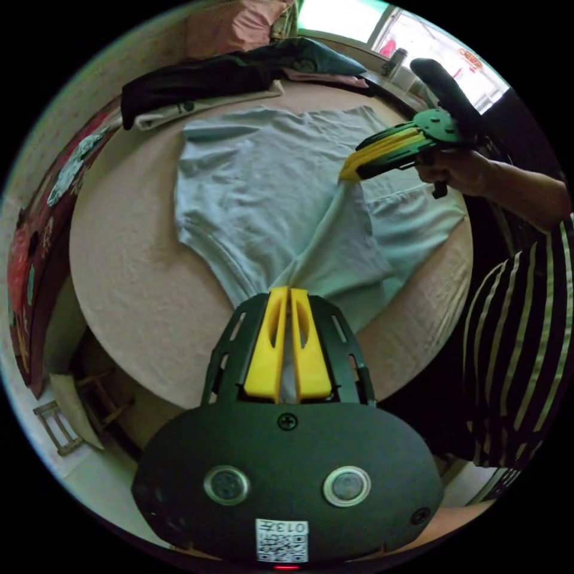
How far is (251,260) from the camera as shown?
167mm

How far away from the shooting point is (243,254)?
0.546 ft

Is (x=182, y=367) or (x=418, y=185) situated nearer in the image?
(x=182, y=367)

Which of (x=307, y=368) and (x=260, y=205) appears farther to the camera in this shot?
(x=260, y=205)

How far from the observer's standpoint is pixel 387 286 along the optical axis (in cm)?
18.5

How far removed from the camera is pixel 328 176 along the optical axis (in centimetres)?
19.5

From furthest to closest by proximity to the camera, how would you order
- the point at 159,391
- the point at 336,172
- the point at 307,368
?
the point at 336,172 > the point at 159,391 > the point at 307,368

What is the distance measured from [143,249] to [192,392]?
0.175 m

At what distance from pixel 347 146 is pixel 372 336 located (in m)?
0.300

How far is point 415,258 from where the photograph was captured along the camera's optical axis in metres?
0.199

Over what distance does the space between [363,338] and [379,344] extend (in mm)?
26

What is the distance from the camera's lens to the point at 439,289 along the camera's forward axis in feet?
0.688

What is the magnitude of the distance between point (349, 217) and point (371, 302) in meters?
0.106

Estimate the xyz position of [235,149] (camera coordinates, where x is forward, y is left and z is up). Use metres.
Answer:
(0.182, 0.079, 0.204)

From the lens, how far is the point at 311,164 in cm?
19.4

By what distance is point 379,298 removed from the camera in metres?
0.182

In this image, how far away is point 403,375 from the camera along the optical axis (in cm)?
18.5

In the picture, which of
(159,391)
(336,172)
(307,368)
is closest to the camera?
(307,368)

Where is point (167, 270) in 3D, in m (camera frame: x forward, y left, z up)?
(0.155, 0.135, 0.023)

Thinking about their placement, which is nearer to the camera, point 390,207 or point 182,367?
point 182,367

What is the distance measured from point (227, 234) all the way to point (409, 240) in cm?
24.4

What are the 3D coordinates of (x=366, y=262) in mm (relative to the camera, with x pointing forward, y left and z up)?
(188, -90, 35)

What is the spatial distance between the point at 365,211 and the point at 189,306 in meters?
0.237
